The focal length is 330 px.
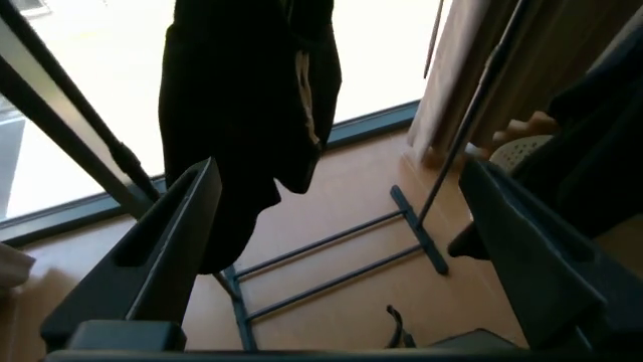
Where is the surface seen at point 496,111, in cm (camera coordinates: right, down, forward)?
(73.3, -29.0, 133.1)

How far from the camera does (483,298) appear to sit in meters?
1.196

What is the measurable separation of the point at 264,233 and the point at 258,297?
0.811 ft

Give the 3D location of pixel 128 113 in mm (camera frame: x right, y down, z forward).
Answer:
(-684, -248, 1174)

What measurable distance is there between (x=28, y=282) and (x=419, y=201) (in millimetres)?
1607

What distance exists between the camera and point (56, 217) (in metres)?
1.338

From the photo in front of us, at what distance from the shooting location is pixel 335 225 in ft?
4.410

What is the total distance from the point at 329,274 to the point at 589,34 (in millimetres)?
1359

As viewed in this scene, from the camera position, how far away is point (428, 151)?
1.529 m

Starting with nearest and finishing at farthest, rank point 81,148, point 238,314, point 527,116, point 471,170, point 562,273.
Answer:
point 562,273, point 471,170, point 81,148, point 238,314, point 527,116

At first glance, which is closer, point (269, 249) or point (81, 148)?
point (81, 148)

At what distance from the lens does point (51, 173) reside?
121.5 centimetres

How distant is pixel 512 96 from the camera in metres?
1.278

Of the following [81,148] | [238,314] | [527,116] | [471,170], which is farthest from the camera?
[527,116]

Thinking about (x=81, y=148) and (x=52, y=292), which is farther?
(x=52, y=292)

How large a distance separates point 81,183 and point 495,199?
5.069 ft

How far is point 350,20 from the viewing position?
1.178m

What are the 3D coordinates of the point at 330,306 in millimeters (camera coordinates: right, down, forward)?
(44, 452, 1188)

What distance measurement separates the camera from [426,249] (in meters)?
1.282

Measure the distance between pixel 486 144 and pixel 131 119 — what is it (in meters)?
1.492

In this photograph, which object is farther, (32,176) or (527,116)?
(527,116)

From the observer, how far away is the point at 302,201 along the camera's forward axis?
4.595ft

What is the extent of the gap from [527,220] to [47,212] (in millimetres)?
1696
